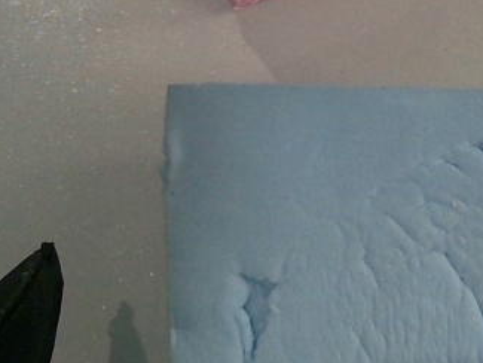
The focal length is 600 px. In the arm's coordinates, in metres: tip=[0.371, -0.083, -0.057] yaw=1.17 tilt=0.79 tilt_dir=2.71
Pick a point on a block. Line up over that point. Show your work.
Block: at (427, 270)
Going straight down, the gripper lands at: (284, 238)
Offset right in the image ≈ 0.010 m
Offset up in the image ≈ -0.006 m
Image right, in the arm's axes = (cos(yaw), sin(yaw)) = (cos(1.17), sin(1.17)) = (0.390, 0.921)
Image up, in the arm's axes = (-sin(yaw), cos(yaw)) = (-0.921, 0.390)
Move = offset right × image right + offset up × image up = 0.010 × (0.390, 0.921) + (-0.006) × (-0.921, 0.390) = (0.009, 0.007) m
Goal = tip + move = (0.371, -0.083) + (0.009, 0.007) = (0.380, -0.076) m
Length of the move = √(0.009² + 0.007²) = 0.011 m
Lined up before moving (within 0.02 m)? 0.011 < 0.02, so yes
